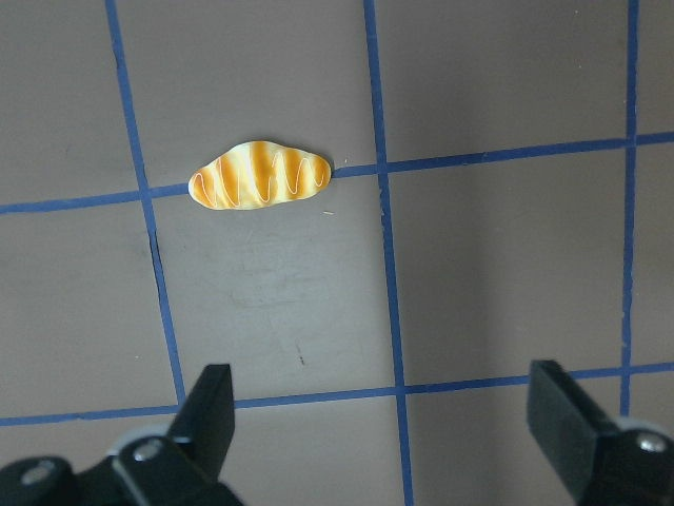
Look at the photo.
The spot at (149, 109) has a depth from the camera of 47.6 cm.
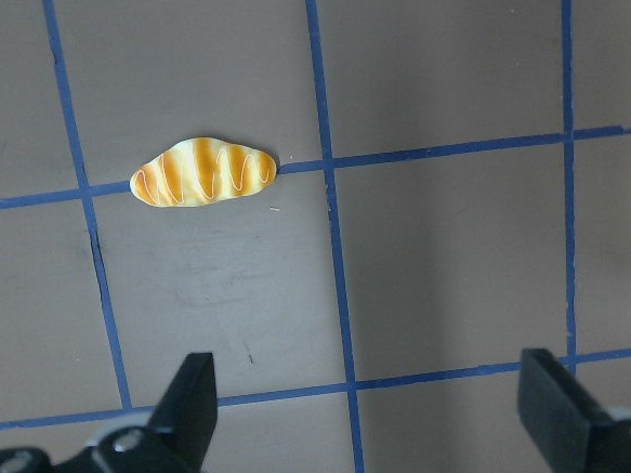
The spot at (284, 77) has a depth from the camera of 48.2 cm.
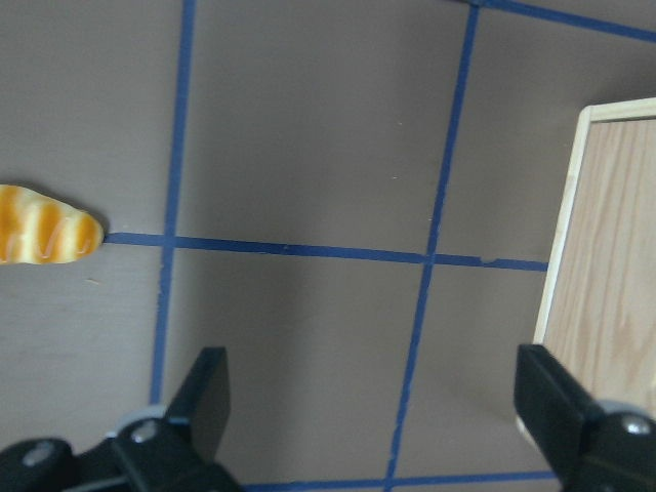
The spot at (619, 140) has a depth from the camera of 41.2 cm.
